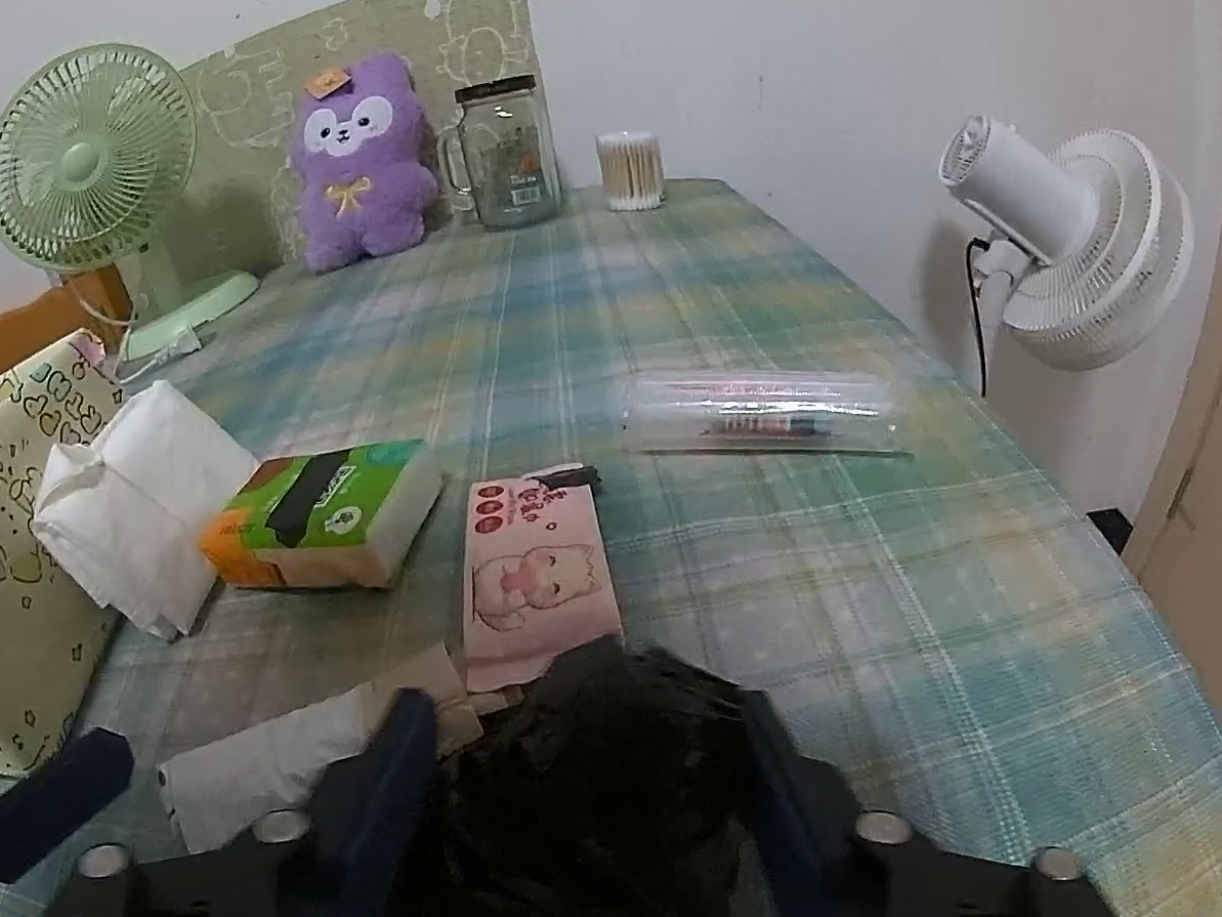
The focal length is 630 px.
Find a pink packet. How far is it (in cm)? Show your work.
Location: (537, 580)
Endpoints: (463, 590), (607, 567)
Apparent size = √((607 − 463)² + (590 − 567)²) = 146 px
Actual size ≈ 3.9 cm
Depth = focal length × actual size ÷ apparent size = 630 × 3.9 ÷ 146 = 16.8 cm
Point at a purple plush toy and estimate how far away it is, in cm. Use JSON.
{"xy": [363, 160], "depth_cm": 47.2}
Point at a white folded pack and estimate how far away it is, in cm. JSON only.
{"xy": [137, 508], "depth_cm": 17.4}
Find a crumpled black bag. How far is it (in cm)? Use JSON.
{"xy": [598, 795], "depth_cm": 9.2}
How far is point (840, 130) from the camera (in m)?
0.544
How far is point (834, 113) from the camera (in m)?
0.530
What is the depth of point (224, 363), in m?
0.397
